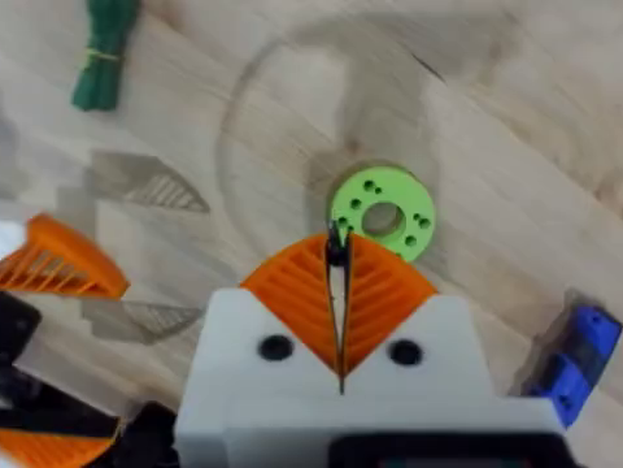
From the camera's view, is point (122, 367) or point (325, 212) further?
point (122, 367)

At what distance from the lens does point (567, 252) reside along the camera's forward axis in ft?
1.395

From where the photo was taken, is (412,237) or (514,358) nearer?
(412,237)

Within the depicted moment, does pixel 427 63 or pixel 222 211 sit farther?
pixel 222 211

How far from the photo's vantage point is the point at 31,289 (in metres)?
0.253

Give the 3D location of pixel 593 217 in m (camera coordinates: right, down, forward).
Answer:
(0.251, -0.014, 0.413)

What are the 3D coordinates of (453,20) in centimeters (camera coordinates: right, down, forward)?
(11.0, -16.5, 36.0)

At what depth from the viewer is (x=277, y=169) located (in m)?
0.403

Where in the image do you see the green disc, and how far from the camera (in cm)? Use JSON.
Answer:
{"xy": [382, 213], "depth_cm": 41.2}

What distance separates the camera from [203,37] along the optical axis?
1.208 feet

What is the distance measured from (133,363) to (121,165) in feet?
0.646

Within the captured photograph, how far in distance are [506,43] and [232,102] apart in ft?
0.727

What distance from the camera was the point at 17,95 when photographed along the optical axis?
0.386 meters

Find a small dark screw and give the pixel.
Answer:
(334, 243)

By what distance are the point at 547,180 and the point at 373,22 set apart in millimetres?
198

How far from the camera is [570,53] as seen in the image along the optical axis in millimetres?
367

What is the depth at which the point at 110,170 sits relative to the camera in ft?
1.333

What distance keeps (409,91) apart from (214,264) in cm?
22.6

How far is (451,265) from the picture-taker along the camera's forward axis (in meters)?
0.431
